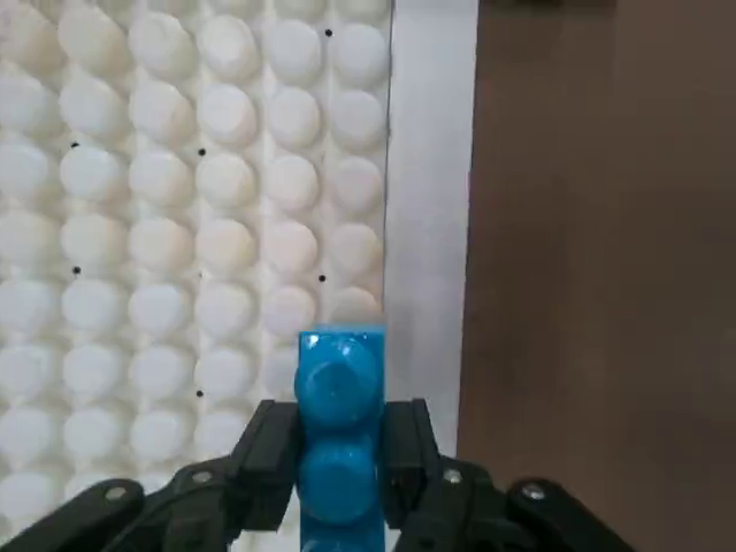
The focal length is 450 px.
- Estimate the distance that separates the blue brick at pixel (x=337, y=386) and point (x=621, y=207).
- Best guess: 21.6 centimeters.
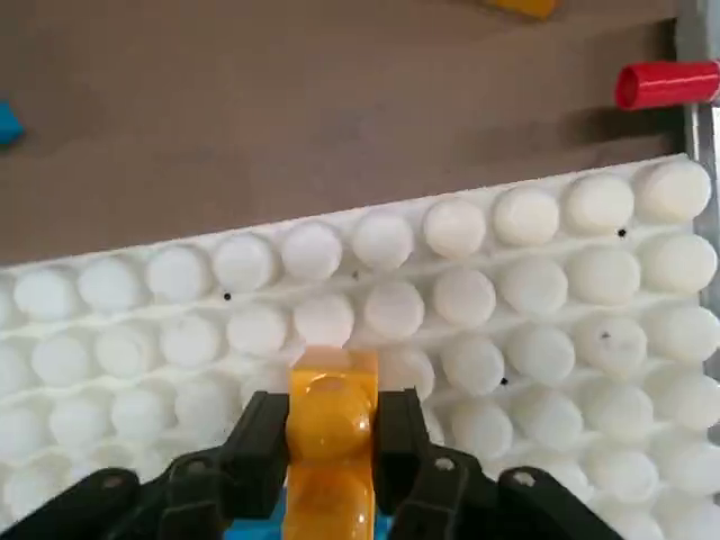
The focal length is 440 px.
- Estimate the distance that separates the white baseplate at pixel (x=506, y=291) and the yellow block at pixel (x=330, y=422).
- Best guess: 10.6 centimeters.
